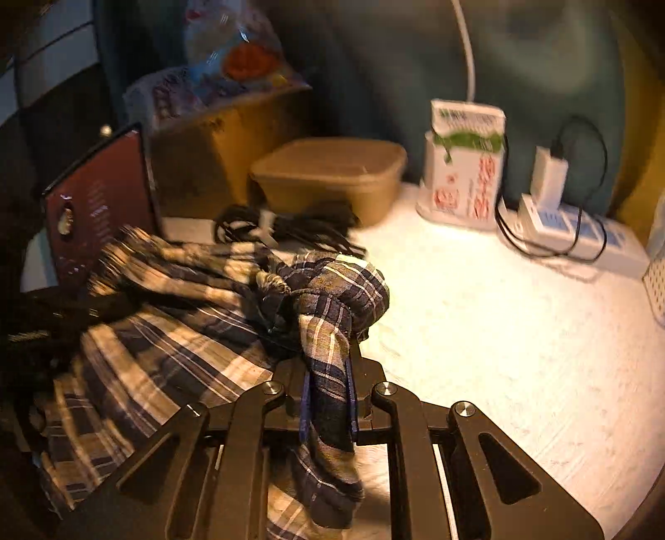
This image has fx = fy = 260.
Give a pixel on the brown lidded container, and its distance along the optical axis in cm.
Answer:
(x=333, y=175), 21.8 cm
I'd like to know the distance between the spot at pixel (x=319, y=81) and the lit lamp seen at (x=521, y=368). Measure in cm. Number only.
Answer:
Not found
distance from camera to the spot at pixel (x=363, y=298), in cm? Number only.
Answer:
11.2
